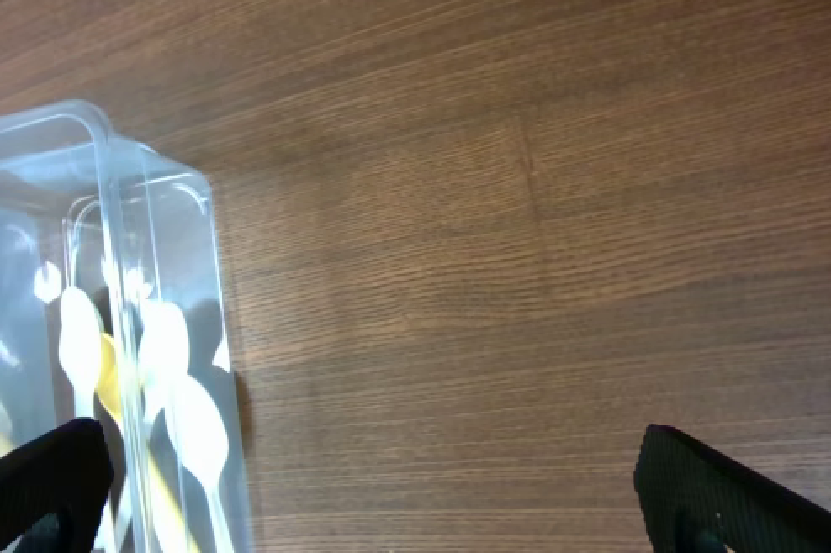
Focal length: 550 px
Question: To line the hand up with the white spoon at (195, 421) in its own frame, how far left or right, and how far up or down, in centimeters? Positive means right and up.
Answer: [-10.0, -14.4]

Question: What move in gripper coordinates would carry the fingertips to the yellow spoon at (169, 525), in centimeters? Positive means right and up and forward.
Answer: [-11.8, -20.5, 14.6]

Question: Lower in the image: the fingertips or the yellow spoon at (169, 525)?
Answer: The yellow spoon at (169, 525).

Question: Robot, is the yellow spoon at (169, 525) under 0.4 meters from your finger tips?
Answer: Yes.

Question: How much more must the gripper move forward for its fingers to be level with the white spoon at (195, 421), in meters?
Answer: 0.165

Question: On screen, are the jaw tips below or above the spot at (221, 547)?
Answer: Above.

